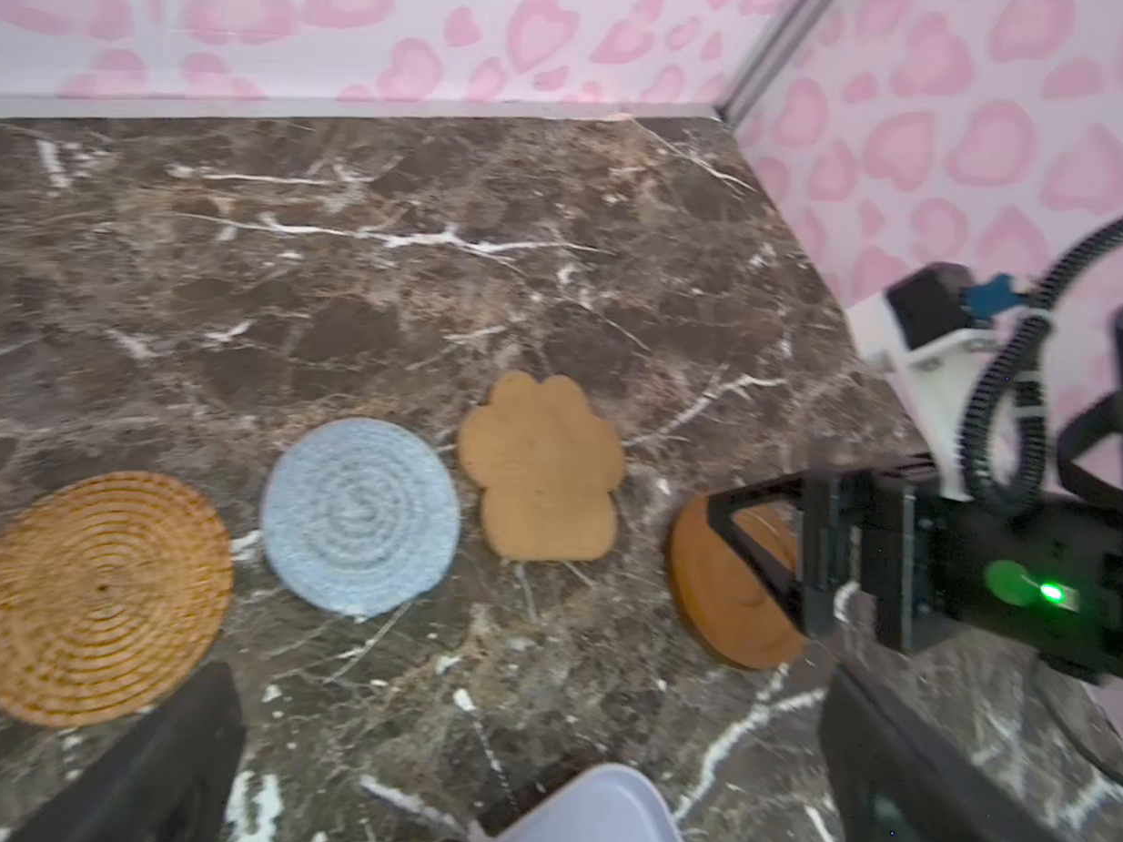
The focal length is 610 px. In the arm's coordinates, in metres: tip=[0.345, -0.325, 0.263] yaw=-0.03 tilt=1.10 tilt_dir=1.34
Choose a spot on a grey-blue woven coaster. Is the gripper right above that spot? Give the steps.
Grey-blue woven coaster: pixel (358, 517)
Spot straight below the gripper: (330, 765)
Offset right in the picture ≈ -0.004 m
Offset up in the picture ≈ 0.109 m
Picture right, in the arm's axes = (cos(yaw), sin(yaw)) = (cos(-0.03), sin(-0.03)) = (1.000, -0.030)
Picture up, in the arm's axes = (-sin(yaw), cos(yaw)) = (0.030, 1.000)
Move = offset right · picture right + offset up · picture up = -0.004 · (1.000, -0.030) + 0.109 · (0.030, 1.000) = (-0.001, 0.109) m
Goal = tip + move = (0.345, -0.325) + (-0.001, 0.109) = (0.344, -0.216) m
Length of the move = √((-0.001)² + 0.109²) = 0.109 m
Lined up (within 0.02 m)? 0.109 ≥ 0.02, so no
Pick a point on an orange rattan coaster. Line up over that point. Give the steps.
Orange rattan coaster: pixel (103, 582)
Spot straight below the gripper: (330, 765)
Offset right in the picture ≈ -0.116 m
Offset up in the picture ≈ 0.069 m
Picture right, in the arm's axes = (cos(yaw), sin(yaw)) = (cos(-0.03), sin(-0.03)) = (1.000, -0.030)
Picture up, in the arm's axes = (-sin(yaw), cos(yaw)) = (0.030, 1.000)
Move = offset right · picture right + offset up · picture up = -0.116 · (1.000, -0.030) + 0.069 · (0.030, 1.000) = (-0.114, 0.072) m
Goal = tip + move = (0.345, -0.325) + (-0.114, 0.072) = (0.231, -0.253) m
Length of the move = √((-0.114)² + 0.072²) = 0.135 m
Lined up before moving (within 0.02 m)? 0.135 ≥ 0.02, so no
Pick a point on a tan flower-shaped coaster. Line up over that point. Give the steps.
Tan flower-shaped coaster: pixel (540, 449)
Spot straight below the gripper: (330, 765)
Offset right in the picture ≈ 0.105 m
Offset up in the picture ≈ 0.164 m
Picture right, in the arm's axes = (cos(yaw), sin(yaw)) = (cos(-0.03), sin(-0.03)) = (1.000, -0.030)
Picture up, in the arm's axes = (-sin(yaw), cos(yaw)) = (0.030, 1.000)
Move = offset right · picture right + offset up · picture up = 0.105 · (1.000, -0.030) + 0.164 · (0.030, 1.000) = (0.110, 0.161) m
Goal = tip + move = (0.345, -0.325) + (0.110, 0.161) = (0.455, -0.164) m
Length of the move = √(0.110² + 0.161²) = 0.195 m
Lined up before moving (within 0.02 m)? 0.195 ≥ 0.02, so no
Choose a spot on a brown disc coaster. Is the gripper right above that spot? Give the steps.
Brown disc coaster: pixel (733, 615)
Spot straight below the gripper: (330, 765)
Offset right in the picture ≈ 0.237 m
Offset up in the picture ≈ 0.075 m
Picture right, in the arm's axes = (cos(yaw), sin(yaw)) = (cos(-0.03), sin(-0.03)) = (1.000, -0.030)
Picture up, in the arm's axes = (-sin(yaw), cos(yaw)) = (0.030, 1.000)
Move = offset right · picture right + offset up · picture up = 0.237 · (1.000, -0.030) + 0.075 · (0.030, 1.000) = (0.239, 0.068) m
Goal = tip + move = (0.345, -0.325) + (0.239, 0.068) = (0.584, -0.257) m
Length of the move = √(0.239² + 0.068²) = 0.248 m
Lined up (within 0.02 m)? 0.248 ≥ 0.02, so no
